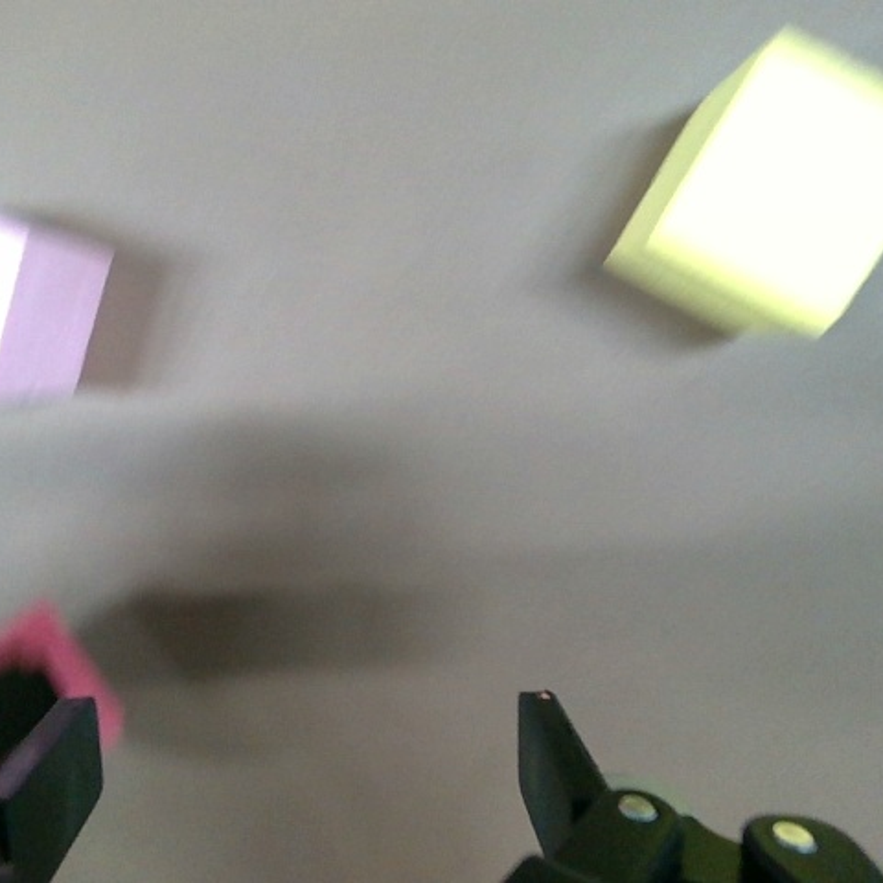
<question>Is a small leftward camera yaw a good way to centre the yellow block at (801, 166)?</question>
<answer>No.</answer>
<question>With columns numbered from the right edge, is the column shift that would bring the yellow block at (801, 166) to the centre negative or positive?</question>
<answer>Positive.</answer>
